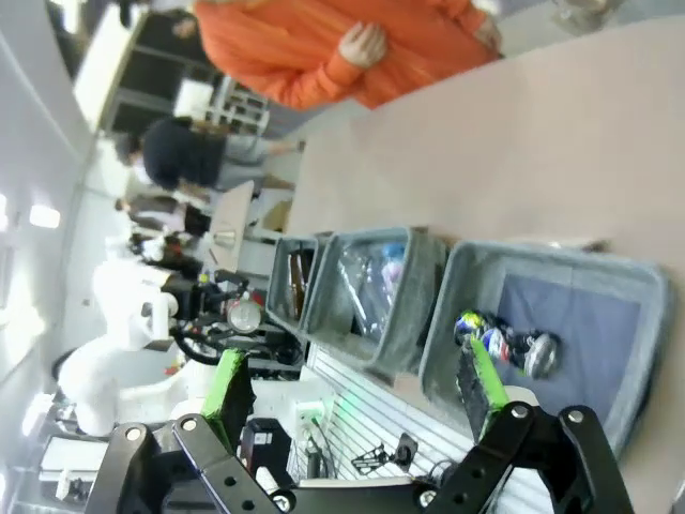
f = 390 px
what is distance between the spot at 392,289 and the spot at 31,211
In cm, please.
Close to 379.8 centimetres.

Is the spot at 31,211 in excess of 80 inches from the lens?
yes

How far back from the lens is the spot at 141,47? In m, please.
Estimated at 4.475 metres.

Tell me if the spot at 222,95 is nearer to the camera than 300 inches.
yes

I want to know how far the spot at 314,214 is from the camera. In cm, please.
108.7 centimetres from the camera.

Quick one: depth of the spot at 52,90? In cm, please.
The camera is 260.3 centimetres from the spot at 52,90.

